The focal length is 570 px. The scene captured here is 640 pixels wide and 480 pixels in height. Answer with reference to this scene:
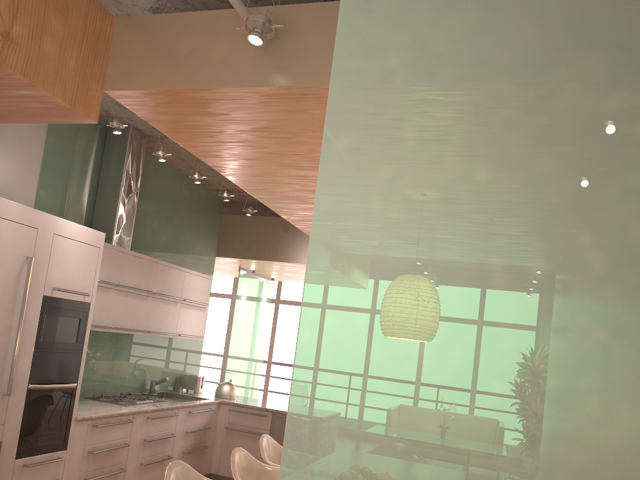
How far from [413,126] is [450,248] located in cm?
30

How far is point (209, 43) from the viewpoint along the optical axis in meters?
2.84

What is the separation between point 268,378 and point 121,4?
9.12 meters

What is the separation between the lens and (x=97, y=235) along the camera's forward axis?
4219 mm

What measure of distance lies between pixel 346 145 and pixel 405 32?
0.97ft

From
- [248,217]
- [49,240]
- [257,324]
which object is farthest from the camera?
[257,324]

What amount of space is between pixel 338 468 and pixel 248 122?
230 centimetres

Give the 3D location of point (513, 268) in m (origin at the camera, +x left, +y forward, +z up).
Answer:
(-0.40, 1.19, -0.06)

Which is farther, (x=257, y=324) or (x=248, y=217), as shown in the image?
(x=257, y=324)

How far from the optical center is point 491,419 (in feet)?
3.72

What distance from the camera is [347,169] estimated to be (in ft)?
4.41

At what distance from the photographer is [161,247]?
6230 millimetres

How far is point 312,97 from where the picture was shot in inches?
108

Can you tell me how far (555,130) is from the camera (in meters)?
1.22

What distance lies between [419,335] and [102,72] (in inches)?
96.1

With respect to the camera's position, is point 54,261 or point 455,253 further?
point 54,261

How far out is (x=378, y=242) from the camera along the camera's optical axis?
129cm

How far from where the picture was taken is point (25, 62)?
8.24 ft

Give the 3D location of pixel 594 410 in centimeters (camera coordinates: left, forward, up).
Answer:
(-53, 108, -33)

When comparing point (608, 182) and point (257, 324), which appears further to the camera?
point (257, 324)

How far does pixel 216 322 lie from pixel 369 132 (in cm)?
1115

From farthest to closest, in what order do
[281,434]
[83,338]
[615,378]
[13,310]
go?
[281,434] > [83,338] > [13,310] > [615,378]

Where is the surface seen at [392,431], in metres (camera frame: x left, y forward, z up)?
(-0.16, 1.19, -0.41)
